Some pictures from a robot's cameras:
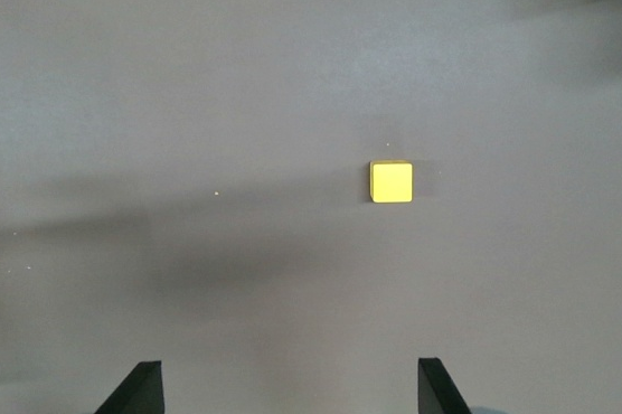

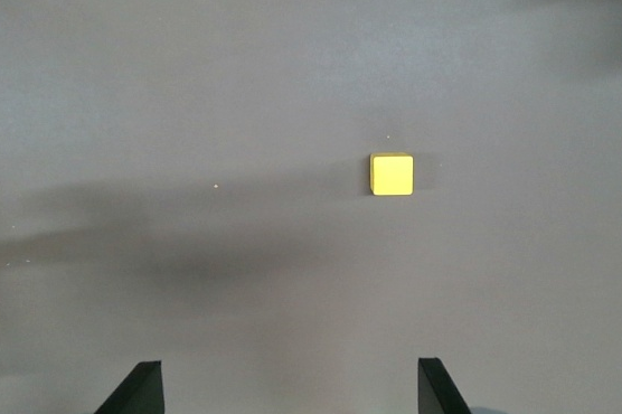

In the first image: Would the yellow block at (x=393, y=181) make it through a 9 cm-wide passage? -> yes
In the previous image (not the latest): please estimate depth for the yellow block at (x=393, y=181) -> 54.7 cm or so.
